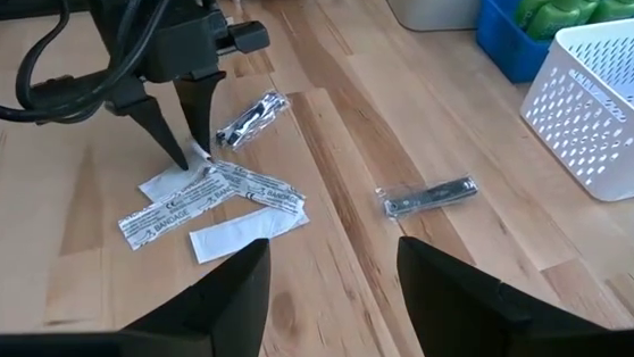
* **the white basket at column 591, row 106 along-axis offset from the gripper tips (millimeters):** 210
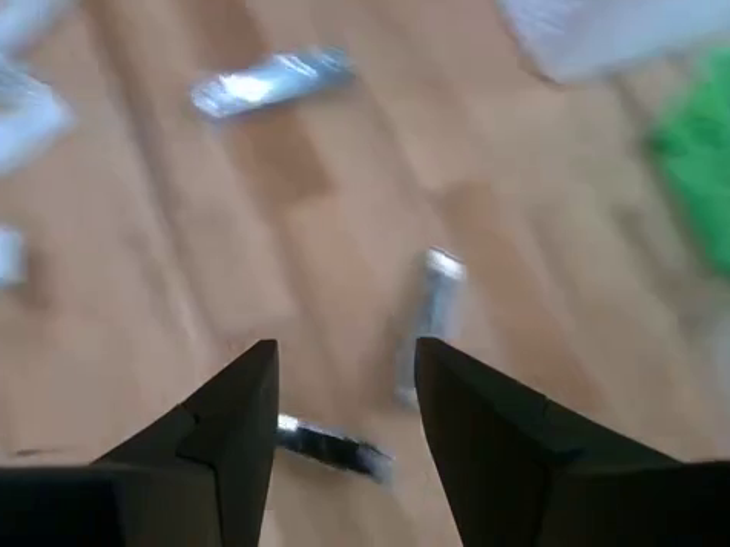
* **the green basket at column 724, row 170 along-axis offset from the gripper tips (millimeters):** 142
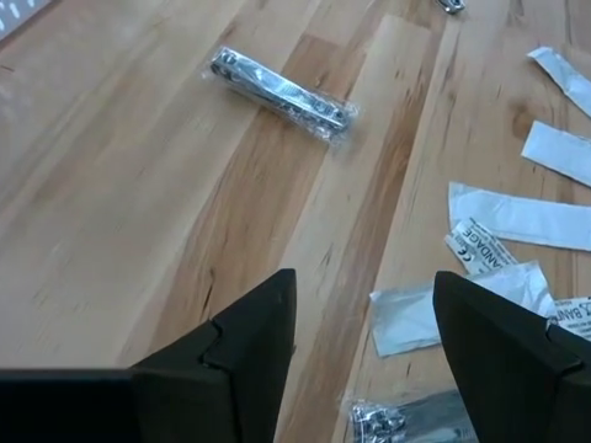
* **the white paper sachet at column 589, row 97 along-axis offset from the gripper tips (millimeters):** 189
